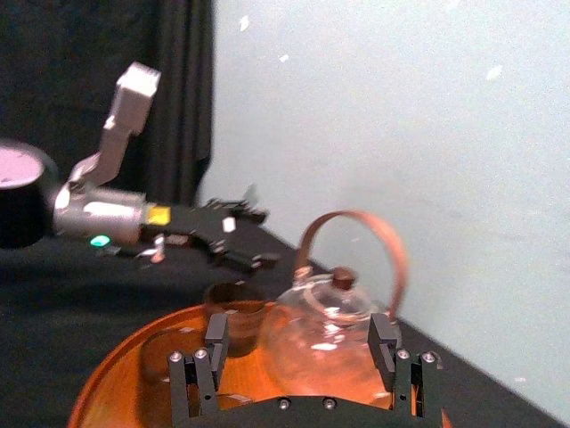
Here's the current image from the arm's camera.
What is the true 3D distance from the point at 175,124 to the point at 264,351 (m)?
0.811 metres.

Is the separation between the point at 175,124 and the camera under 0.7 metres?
No.

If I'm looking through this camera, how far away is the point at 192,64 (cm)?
99.4 centimetres.

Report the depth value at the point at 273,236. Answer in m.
0.772 metres.

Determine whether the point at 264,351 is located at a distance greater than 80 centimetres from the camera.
No.

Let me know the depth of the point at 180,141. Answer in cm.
103.8 centimetres.

